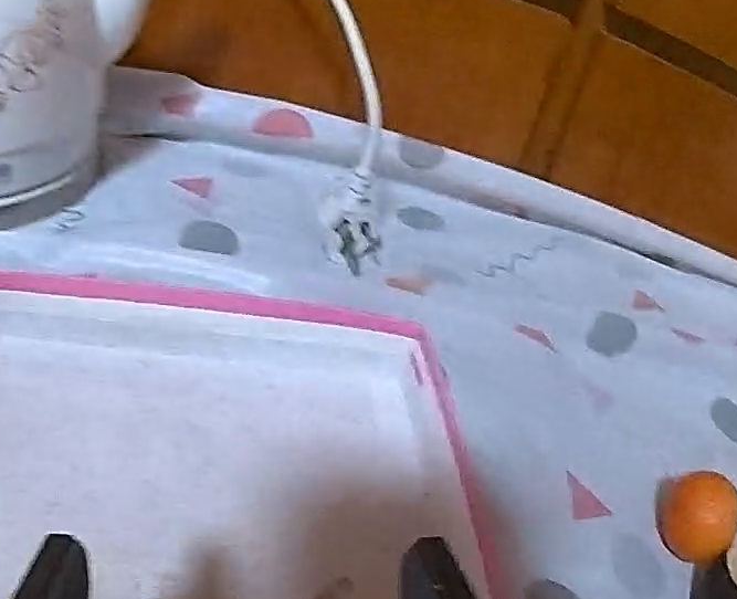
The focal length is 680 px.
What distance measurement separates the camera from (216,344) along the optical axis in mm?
264

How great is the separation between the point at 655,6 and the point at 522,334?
0.258 metres

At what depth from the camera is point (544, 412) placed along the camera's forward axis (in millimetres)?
306

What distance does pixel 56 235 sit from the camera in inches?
12.16

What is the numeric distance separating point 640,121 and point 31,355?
42.2 cm

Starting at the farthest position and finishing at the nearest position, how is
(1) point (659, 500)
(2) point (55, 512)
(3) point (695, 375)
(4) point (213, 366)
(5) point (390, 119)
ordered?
(5) point (390, 119) → (3) point (695, 375) → (1) point (659, 500) → (4) point (213, 366) → (2) point (55, 512)

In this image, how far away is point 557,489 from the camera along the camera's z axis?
0.272 m

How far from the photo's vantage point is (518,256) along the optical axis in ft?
1.387

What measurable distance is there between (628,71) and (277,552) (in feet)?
1.297

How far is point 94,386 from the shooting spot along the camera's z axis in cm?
23.8

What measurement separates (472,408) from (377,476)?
0.212ft

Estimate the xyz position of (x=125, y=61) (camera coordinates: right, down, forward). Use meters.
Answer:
(-0.157, -0.164, 0.418)

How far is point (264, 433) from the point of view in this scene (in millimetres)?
244

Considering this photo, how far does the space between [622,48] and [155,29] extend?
31.4 centimetres

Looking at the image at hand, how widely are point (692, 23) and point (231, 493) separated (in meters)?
0.424

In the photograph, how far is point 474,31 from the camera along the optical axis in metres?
0.421

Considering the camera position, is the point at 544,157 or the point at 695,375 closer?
the point at 695,375

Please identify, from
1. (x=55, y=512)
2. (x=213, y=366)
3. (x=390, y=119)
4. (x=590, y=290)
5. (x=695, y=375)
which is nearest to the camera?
(x=55, y=512)

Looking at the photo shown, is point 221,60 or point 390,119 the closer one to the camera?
point 221,60

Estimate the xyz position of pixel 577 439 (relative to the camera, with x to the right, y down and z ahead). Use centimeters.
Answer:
(9.9, 6.2, 30.3)

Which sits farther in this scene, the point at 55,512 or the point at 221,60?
the point at 221,60

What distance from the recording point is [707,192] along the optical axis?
485mm

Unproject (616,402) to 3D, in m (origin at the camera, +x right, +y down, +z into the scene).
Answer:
(0.132, 0.051, 0.341)
